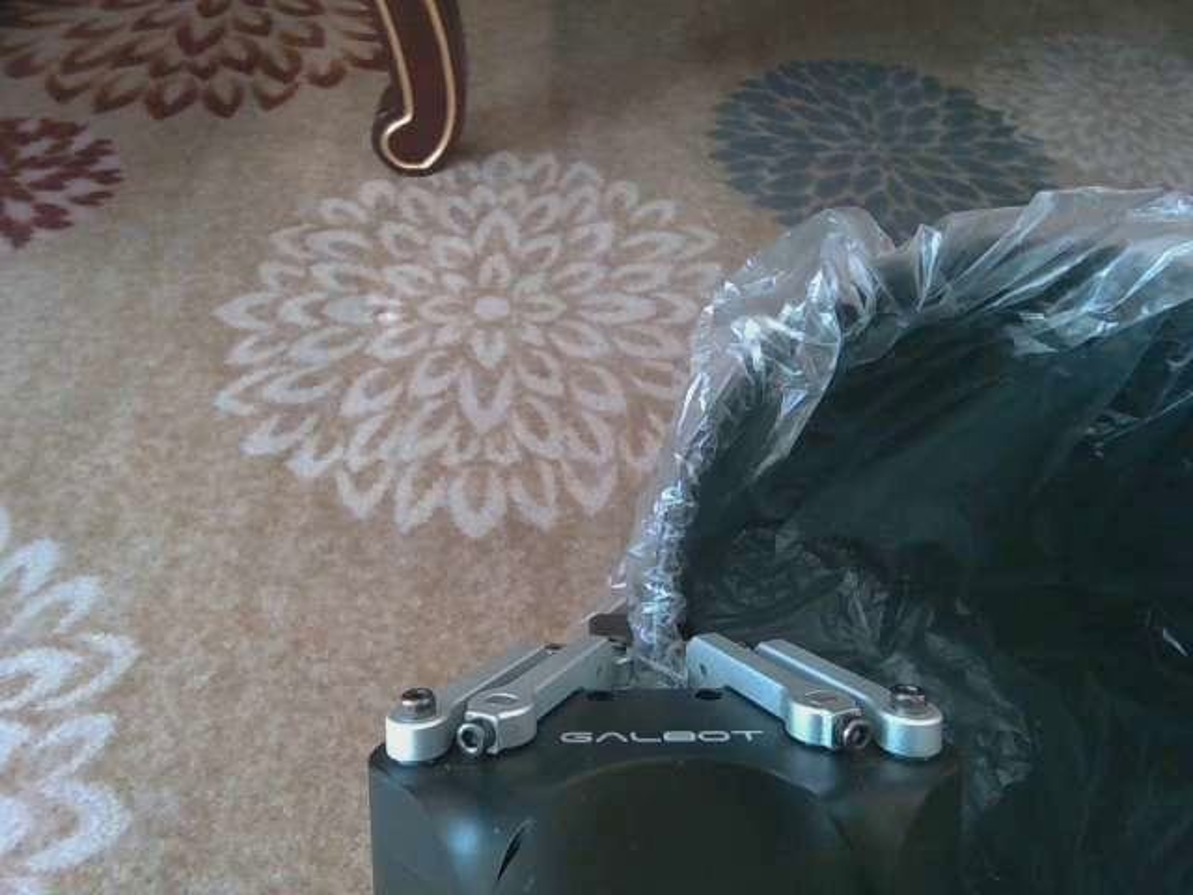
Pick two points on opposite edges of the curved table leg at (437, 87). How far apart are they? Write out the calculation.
True span ≈ 6.8 cm
Edge pixels: (390, 87), (465, 87)
Span in the image = 465 - 390 = 75 px
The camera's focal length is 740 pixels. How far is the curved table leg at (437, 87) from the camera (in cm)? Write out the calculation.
Depth = focal length * true span / span in the image = 740 * 6.8 / 75 = 67.1 cm
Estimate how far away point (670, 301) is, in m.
0.654
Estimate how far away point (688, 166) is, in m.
0.766
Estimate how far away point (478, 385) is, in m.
0.590
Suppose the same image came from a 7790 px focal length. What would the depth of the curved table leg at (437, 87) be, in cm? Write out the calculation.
Depth = focal length * true span / span in the image = 7790 * 6.8 / 75 = 706.3 cm
